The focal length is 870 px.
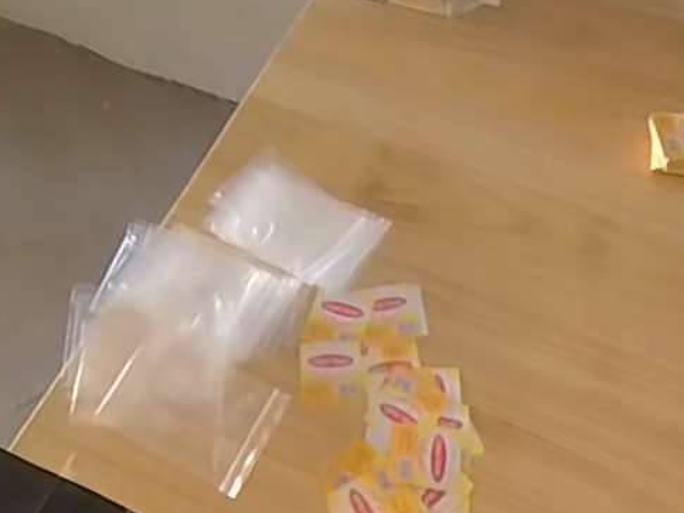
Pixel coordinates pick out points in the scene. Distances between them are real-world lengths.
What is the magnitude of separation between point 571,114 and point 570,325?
197 mm

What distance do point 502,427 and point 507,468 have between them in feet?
0.083

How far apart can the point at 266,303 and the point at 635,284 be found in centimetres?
25.0

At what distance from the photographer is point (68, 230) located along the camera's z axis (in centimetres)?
124.0

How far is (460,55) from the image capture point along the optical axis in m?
0.725

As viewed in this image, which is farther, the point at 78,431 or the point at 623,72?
the point at 623,72

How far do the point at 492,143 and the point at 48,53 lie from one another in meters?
0.898

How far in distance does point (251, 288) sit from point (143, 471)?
0.433 feet

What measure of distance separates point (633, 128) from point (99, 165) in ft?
2.696

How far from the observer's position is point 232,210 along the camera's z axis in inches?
23.82

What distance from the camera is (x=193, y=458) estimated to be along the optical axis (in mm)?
522

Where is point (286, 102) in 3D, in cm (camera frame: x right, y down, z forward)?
(-4.3, -11.9, 66.8)

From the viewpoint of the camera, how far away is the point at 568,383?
0.556 meters

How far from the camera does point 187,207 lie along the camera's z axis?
626mm

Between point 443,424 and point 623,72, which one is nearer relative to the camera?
point 443,424

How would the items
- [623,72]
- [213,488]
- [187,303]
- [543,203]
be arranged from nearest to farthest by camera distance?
[213,488] → [187,303] → [543,203] → [623,72]

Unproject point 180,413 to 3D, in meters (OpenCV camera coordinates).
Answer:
(-0.100, 0.097, 0.533)

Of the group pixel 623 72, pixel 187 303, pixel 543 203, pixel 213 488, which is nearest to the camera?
pixel 213 488

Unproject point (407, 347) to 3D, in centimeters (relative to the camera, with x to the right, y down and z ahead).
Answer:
(4.3, 6.0, 56.6)

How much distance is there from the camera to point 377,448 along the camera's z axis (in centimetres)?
52.6

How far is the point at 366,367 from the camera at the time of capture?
555 mm

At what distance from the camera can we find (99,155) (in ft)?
4.121

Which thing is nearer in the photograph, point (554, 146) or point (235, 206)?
point (235, 206)
